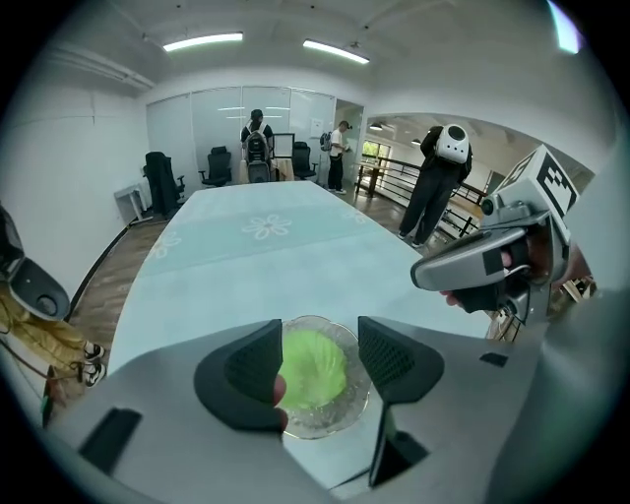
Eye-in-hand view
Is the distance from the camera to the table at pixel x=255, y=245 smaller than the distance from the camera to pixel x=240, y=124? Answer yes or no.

Yes.

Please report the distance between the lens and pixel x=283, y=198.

28.1 in.

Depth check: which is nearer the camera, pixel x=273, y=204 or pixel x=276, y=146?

Pixel x=273, y=204.

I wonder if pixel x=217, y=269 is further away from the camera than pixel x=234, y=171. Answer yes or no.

No.

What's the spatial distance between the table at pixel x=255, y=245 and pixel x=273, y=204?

12.4 in.

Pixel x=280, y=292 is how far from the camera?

11.3 in.

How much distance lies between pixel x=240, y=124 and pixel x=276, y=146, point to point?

49.8 in.

